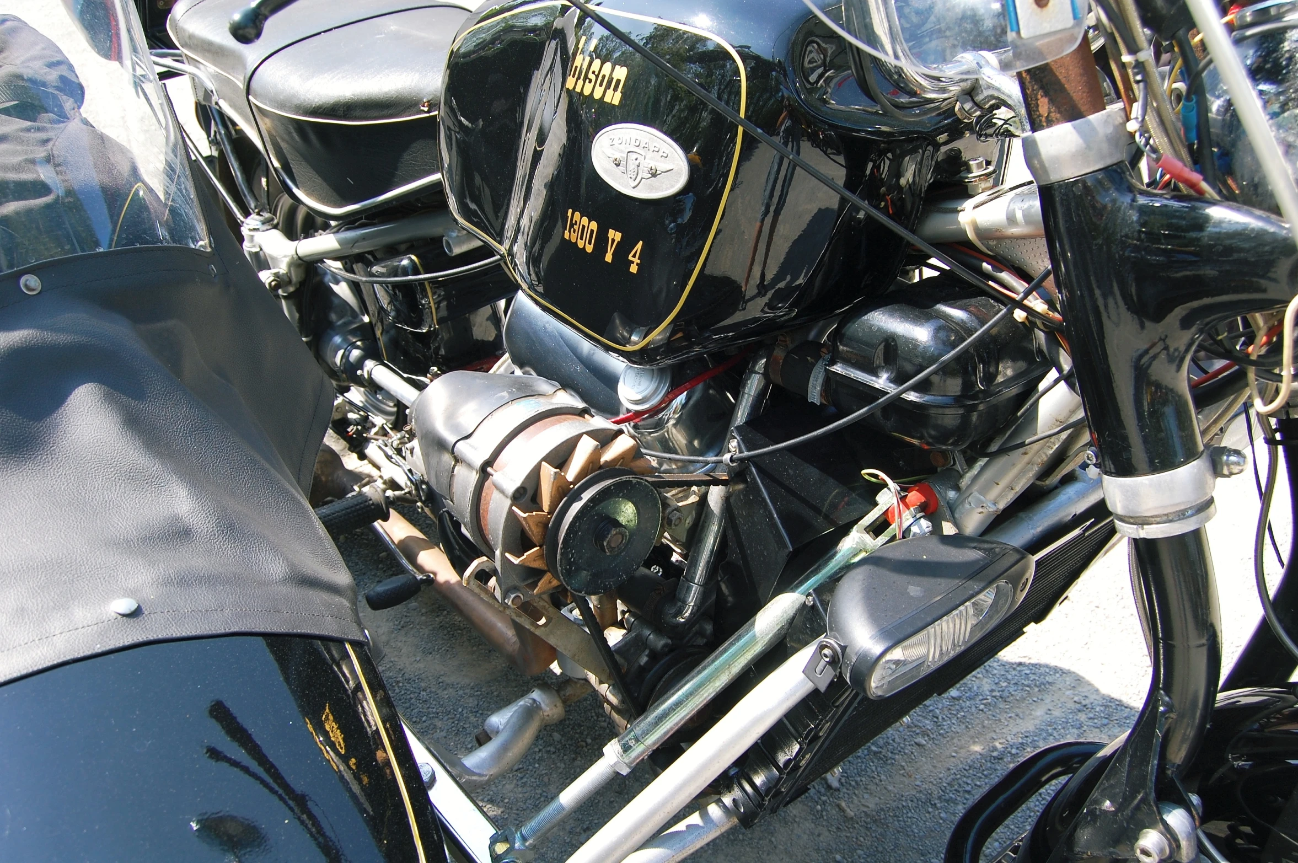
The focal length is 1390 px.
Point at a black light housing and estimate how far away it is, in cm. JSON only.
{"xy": [922, 605], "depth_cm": 105.0}
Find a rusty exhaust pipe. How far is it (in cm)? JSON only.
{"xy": [468, 600], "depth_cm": 160.9}
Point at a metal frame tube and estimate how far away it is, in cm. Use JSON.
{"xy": [706, 680], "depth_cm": 119.6}
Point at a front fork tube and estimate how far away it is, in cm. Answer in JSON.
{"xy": [1164, 706], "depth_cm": 103.7}
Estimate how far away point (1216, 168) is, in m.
0.893
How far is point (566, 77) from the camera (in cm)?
119.3
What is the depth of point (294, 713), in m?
0.965
